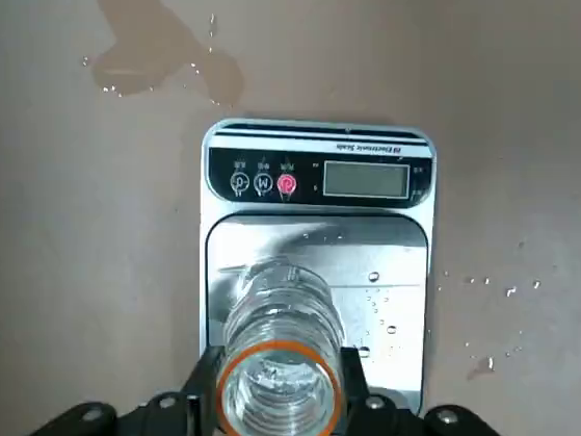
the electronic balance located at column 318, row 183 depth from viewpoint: 0.255 m
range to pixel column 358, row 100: 0.270 m
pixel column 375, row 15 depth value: 0.267 m
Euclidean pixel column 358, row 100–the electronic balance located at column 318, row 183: 0.064 m
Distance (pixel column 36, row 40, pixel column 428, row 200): 0.270 m
